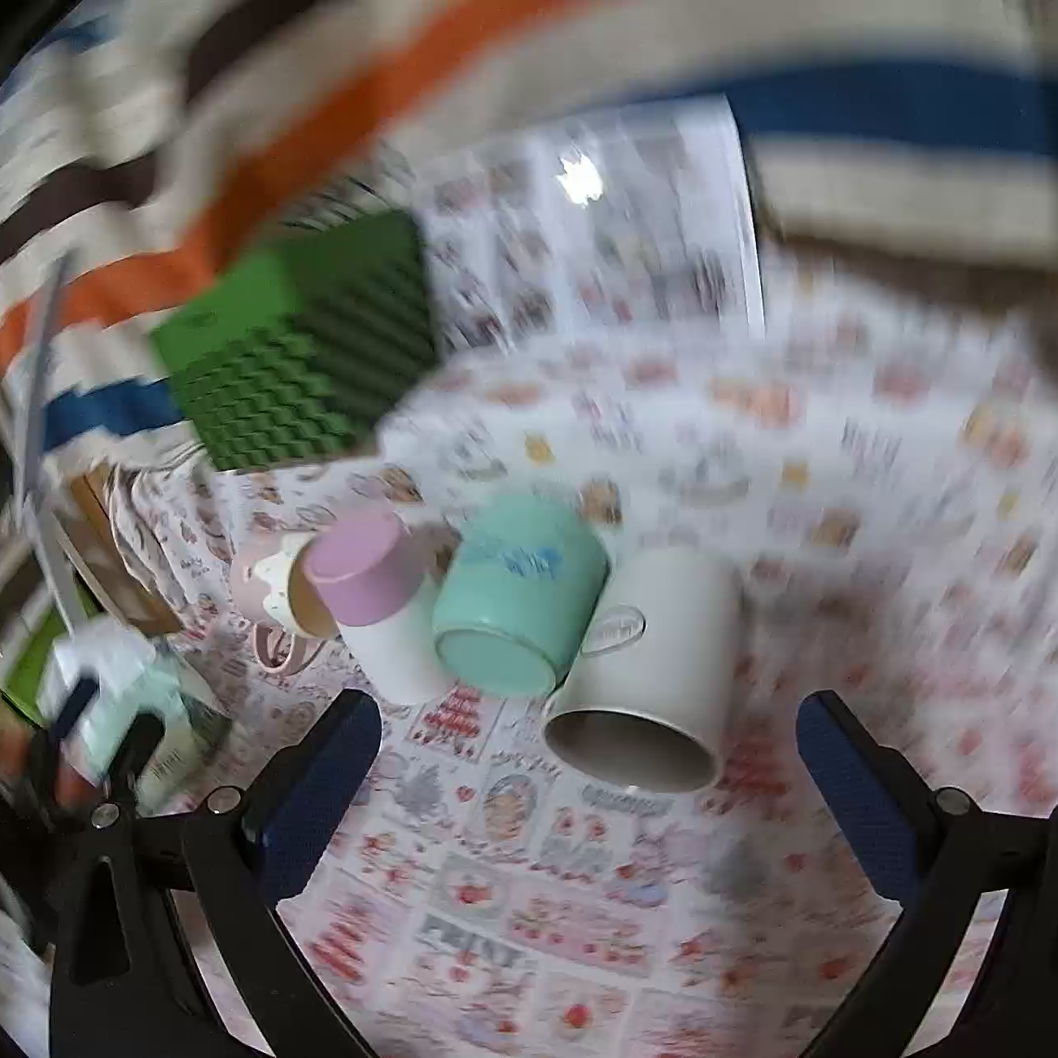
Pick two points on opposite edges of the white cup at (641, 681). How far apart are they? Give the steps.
True size ≈ 12.9 cm
Opposite edges: (623, 786), (665, 547)
Apparent size = √((665 − 623)² + (786 − 547)²) = 243 px
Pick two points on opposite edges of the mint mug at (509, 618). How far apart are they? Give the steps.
True size ≈ 11.9 cm
Opposite edges: (482, 690), (555, 499)
Apparent size = √((555 − 482)² + (690 − 499)²) = 204 px
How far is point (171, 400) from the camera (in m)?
0.346
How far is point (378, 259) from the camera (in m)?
0.262
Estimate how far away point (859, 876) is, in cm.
17.1
